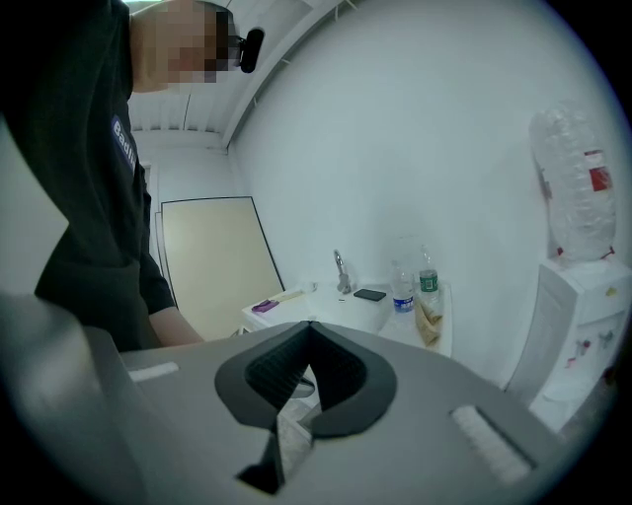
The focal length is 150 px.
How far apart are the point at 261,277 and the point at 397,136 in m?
1.42

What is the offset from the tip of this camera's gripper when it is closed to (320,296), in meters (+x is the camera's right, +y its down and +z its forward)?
(0.043, 0.252, 0.821)

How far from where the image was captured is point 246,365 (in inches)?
2.03

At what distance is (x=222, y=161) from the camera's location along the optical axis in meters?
1.67

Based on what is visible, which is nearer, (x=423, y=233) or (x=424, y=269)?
(x=424, y=269)

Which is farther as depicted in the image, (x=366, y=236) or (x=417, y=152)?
(x=366, y=236)

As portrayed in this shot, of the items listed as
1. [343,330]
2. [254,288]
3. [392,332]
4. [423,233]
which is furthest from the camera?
[254,288]

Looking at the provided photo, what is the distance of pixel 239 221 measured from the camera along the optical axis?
1.36 metres

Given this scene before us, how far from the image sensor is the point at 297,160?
0.97 metres

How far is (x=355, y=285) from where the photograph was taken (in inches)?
32.60

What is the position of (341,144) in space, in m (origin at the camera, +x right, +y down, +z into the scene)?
(0.147, -0.581, 0.723)

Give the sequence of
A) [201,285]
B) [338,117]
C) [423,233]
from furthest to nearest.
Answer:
[201,285], [338,117], [423,233]

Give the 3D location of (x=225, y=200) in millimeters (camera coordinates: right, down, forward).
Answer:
(-889, -482, 1323)

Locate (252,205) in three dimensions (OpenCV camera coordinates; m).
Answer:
(-0.668, -0.464, 1.495)

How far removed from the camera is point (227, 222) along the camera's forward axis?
4.206ft

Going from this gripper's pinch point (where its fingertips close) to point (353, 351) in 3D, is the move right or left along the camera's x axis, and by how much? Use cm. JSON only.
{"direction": "right", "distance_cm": 2.7}

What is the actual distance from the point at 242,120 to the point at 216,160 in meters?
0.62

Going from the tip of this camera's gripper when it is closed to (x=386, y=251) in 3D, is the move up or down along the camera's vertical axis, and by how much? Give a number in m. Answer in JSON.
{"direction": "up", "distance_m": 0.043}

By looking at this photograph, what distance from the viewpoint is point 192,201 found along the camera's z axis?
3.626ft

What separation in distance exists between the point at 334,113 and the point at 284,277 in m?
1.33

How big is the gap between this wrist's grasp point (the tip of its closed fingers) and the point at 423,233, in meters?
0.66

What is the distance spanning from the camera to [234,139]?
5.451 ft

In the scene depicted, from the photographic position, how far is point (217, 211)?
124.3 cm

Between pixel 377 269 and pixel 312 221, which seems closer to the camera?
pixel 377 269

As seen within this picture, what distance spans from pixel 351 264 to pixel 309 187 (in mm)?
565

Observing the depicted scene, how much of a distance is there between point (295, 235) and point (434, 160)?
971mm

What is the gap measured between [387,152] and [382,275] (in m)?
0.60
